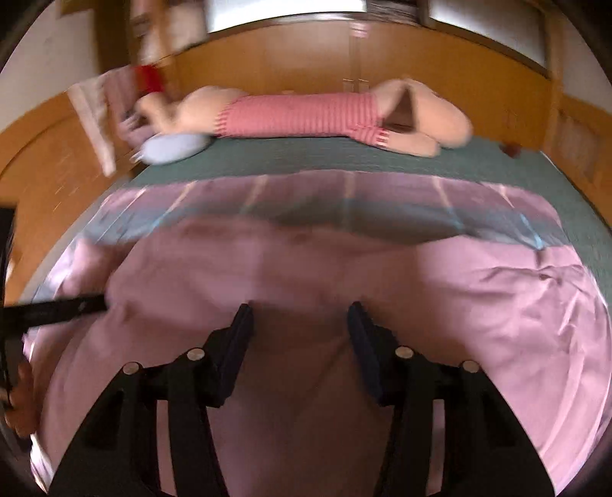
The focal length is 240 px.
1. More than 1 m between the camera and the green cover @ <421, 161>? Answer yes or no.
no
2. closer one? the spot at <380, 110> / the pale blue cushion @ <172, 147>
spot at <380, 110>
3. Which is at a greater distance from the camera, the spot at <422, 158> or the spot at <376, 231>?
spot at <422, 158>
4. Work out how far the spot at <481, 117> is from the camera's viewpoint. Give it in m. A rough figure will do.
0.74
5. Please report the distance between the lens and the spot at <461, 207>. Give it in m. A rough figure will do.
0.40
6. How far from the green cover @ <421, 161> is the pale blue cushion @ <172, 147>? Give it in m. A rough figure will do.
0.83
7. Please tell me the depth of the spot at <333, 117> as seen from the camera. Give it in m. A rough figure will do.
0.65
